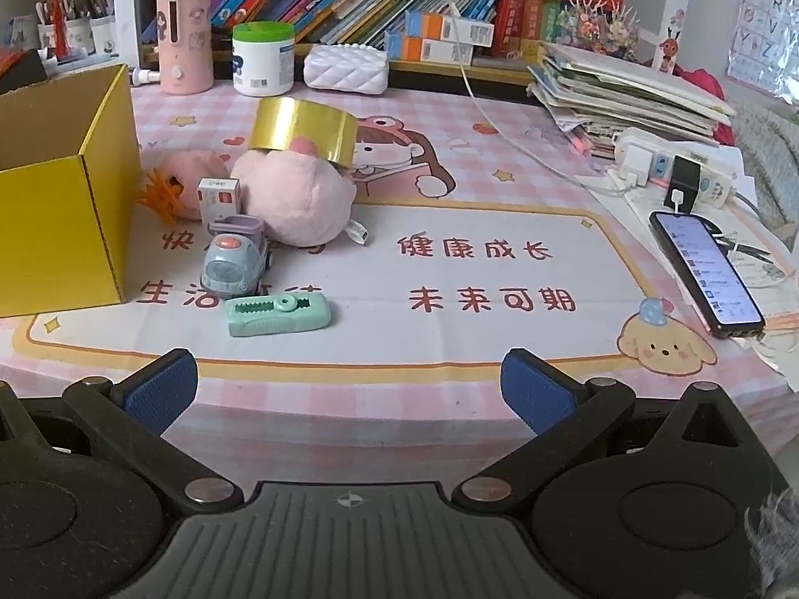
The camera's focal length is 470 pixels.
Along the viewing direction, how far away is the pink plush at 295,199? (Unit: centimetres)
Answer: Around 34.1 cm
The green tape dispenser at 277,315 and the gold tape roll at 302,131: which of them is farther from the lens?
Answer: The gold tape roll
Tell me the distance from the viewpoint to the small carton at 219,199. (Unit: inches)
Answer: Around 13.9 in
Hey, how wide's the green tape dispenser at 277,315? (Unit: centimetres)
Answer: Around 2.5 cm
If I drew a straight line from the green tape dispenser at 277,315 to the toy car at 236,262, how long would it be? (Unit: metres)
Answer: Around 0.046 m
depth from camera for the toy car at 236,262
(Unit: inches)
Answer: Around 12.2 in
